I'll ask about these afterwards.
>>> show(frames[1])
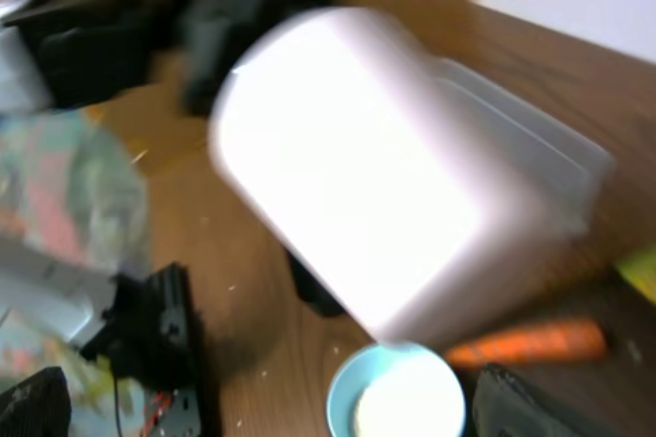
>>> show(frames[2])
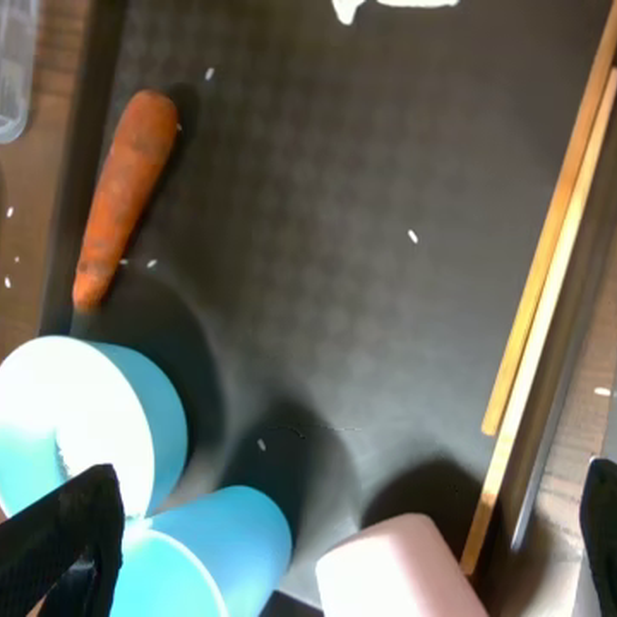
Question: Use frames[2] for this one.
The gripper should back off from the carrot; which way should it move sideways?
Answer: Right.

